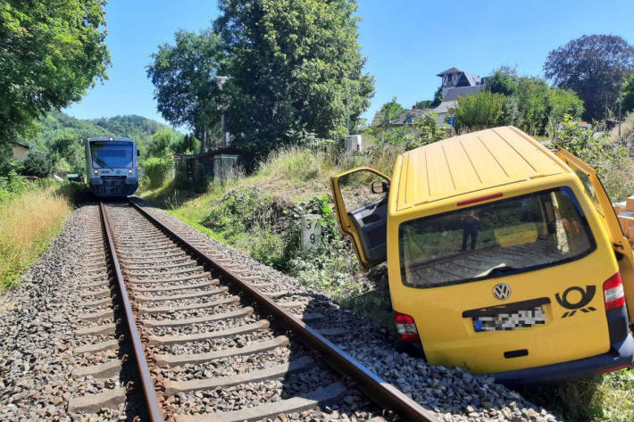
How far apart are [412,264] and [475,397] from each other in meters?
1.06

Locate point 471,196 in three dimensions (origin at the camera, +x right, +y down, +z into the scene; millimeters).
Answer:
(1192, -111, 3352)

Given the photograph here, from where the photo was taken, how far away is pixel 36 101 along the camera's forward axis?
19.3 m

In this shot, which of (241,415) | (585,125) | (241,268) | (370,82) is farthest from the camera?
(370,82)

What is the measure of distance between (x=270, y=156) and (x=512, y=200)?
16.7 m

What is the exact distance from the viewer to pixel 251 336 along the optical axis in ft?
15.0

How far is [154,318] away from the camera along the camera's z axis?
5.22m

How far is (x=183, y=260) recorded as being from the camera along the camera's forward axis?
27.5 ft

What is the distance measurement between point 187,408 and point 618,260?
12.4ft

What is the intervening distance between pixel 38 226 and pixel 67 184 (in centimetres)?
1812

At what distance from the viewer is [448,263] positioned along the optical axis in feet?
11.5

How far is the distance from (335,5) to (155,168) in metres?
16.0

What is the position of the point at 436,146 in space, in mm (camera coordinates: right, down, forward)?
(1346, -726, 4891)

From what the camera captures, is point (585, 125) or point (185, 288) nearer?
point (185, 288)

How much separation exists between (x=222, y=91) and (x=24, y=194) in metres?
12.4

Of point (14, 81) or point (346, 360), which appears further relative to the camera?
point (14, 81)

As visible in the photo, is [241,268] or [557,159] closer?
[557,159]

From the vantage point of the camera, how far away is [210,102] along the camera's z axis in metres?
28.8

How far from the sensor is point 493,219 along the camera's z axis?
3.40 m

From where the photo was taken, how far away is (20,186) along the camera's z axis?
20.5 m

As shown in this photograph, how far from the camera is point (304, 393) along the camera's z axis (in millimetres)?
3434

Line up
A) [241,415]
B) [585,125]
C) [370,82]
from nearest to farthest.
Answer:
[241,415], [585,125], [370,82]

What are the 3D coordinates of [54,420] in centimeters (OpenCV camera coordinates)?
(-189, 150, 311)
